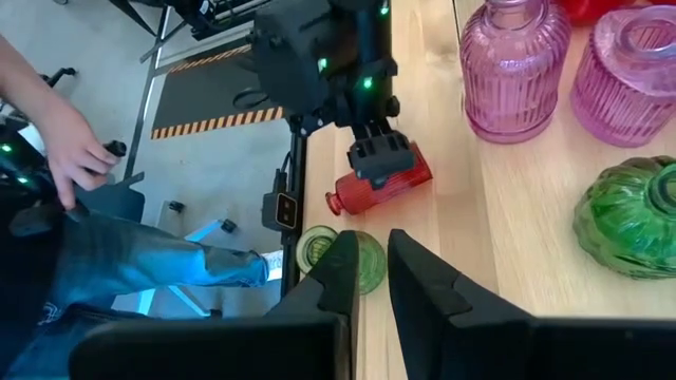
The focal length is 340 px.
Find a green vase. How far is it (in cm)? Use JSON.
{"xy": [625, 209], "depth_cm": 17.7}
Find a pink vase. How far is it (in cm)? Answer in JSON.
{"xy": [518, 30], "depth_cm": 19.9}
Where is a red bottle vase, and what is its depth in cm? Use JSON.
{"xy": [355, 196], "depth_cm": 42.4}
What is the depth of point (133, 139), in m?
2.092
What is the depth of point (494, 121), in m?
0.253
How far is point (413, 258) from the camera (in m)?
0.082
